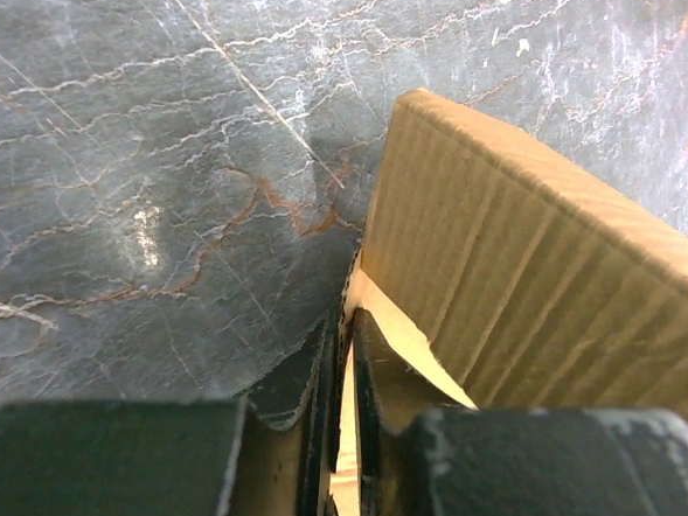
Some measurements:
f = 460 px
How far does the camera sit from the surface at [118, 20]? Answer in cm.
10.3 cm
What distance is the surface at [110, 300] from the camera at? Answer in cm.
10.9 cm
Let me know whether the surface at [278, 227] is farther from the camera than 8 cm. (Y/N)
Y
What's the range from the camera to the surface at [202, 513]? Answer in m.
0.038 m
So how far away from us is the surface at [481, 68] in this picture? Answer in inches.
7.4 in
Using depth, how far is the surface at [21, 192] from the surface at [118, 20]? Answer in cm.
4.3 cm
